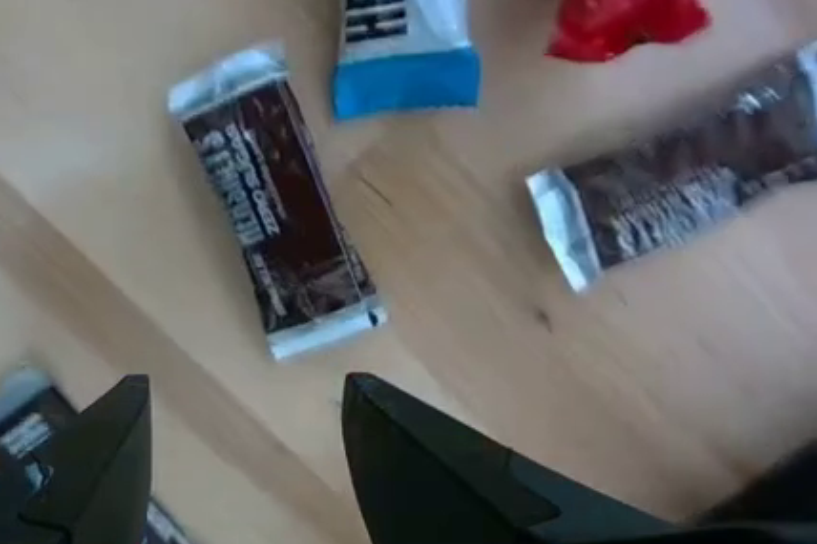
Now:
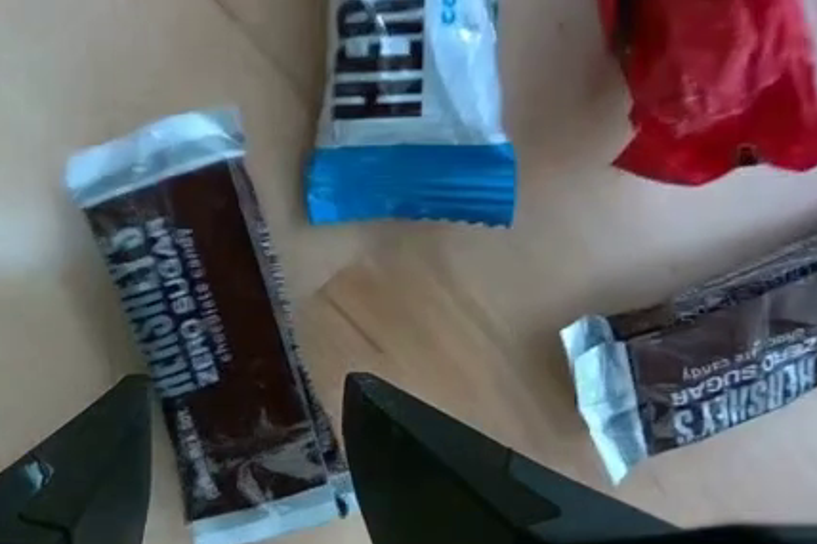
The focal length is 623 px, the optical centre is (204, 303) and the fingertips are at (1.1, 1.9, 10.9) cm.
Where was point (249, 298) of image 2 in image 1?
[297, 174]
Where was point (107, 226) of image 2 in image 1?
[198, 132]
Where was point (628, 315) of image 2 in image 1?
[580, 165]
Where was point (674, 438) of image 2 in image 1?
[620, 254]
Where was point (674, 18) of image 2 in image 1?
out of view
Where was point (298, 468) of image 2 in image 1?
[340, 291]
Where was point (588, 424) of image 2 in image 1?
[554, 249]
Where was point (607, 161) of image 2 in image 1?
[542, 51]
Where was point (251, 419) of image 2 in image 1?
[303, 257]
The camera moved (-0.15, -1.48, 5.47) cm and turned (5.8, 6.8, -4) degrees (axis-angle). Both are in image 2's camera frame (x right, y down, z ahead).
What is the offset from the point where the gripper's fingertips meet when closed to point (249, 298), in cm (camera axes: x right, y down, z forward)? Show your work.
In image 1: (297, 174)
Lens distortion: small
Corrected for the turn = (297, 174) rotated by (-5.8, -6.8, 4) degrees = (228, 244)
Parallax in y = 244 - 298 = -54 px
Pixels from centre = 244 - 303 = -59 px
Depth = (focal length * move down - pixels from centre * move ahead) / parallax = (623 * (-1.48) - (-59) * 5.47) / (-54) = (-922.04 - (-322.73)) / (-54) = -599.31 / (-54) = 11.1 cm
Right of the camera = (x - centre x) * depth / focal length = (249 - 204) * 11.1 / 623 = 0.8 cm
Down from the camera = (y - centre y) * depth / focal length = (298 - 303) * 11.1 / 623 = -0.1 cm
From the fingertips = (right, down, depth) - fingertips = (0.8, -0.1, 11.1) - (1.1, 1.9, 10.9) = (-0.3, -2.0, 0.2) cm
Between the fingers? maybe
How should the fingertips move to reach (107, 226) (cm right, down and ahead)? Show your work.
In image 1: (198, 132)
Lens distortion: small
Corrected for the turn = (198, 132) rotated by (-5.8, -6.8, 4) degrees = (134, 195)
Parallax in y = 195 - 226 = -31 px
Pixels from centre = 195 - 303 = -108 px
Depth = (focal length * move down - pixels from centre * move ahead) / parallax = (623 * (-1.48) - (-108) * 5.47) / (-31) = (-922.04 - (-590.76)) / (-31) = -331.28 / (-31) = 10.7 cm
Right of the camera = (x - centre x) * depth / focal length = (107 - 204) * 10.7 / 623 = -1.7 cm
Down from the camera = (y - centre y) * depth / focal length = (226 - 303) * 10.7 / 623 = -1.3 cm
From the fingertips = (right, down, depth) - fingertips = (-1.7, -1.3, 10.7) - (1.1, 1.9, 10.9) = (-2.8, -3.2, -0.2) cm
Between the fingers? no
